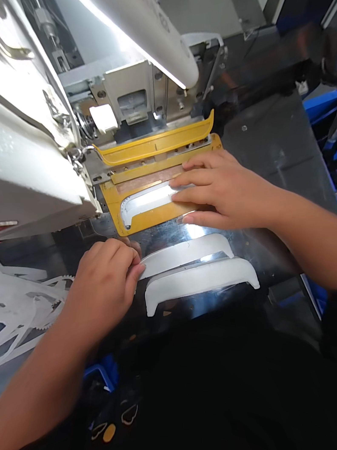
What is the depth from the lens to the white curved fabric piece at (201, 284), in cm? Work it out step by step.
Edge pixels: (144, 297), (254, 268)
Real size across the view: about 20.0 cm
Apparent size = sqrt((254 - 144)^2 + (297 - 268)^2) = 114 px
Focal length: about 160 px
Distance = focal length * real size / apparent size = 160 * 20.0 / 114 = 28.1 cm
